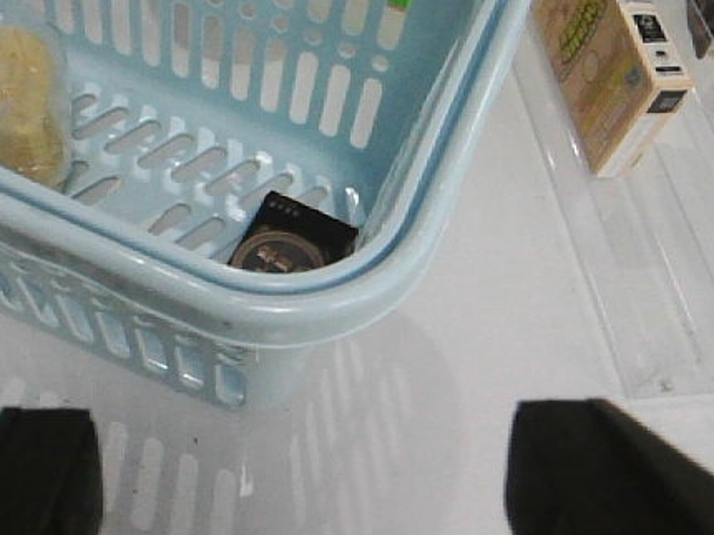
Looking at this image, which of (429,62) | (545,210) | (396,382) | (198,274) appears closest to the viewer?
(198,274)

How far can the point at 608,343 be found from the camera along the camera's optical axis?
1.535 feet

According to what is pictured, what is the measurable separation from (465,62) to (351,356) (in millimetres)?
188

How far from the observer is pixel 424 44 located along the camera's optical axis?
388 millimetres

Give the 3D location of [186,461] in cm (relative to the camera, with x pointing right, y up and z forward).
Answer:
(-8.2, -9.4, 39.4)

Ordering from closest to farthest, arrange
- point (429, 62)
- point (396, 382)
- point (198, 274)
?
point (198, 274) < point (429, 62) < point (396, 382)

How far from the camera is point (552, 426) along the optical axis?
10.3cm

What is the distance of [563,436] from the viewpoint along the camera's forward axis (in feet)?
0.33

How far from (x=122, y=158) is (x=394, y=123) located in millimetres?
159

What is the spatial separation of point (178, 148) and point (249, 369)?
196mm

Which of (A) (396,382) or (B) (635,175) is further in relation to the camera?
(B) (635,175)

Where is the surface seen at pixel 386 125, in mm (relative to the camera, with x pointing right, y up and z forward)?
(15, 76, 438)

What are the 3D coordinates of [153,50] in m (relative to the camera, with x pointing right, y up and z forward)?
(-0.119, 0.127, 0.468)

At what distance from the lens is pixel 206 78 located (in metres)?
0.47

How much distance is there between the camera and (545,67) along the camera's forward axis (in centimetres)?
56.0

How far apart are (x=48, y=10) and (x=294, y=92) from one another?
0.505 feet

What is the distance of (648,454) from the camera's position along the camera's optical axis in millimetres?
92

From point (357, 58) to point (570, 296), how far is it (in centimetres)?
18.2

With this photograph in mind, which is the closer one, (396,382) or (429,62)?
(429,62)

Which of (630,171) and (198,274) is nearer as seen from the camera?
(198,274)

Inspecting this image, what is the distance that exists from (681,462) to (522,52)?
511mm

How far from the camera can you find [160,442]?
0.40 metres

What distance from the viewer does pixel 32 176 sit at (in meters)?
0.39
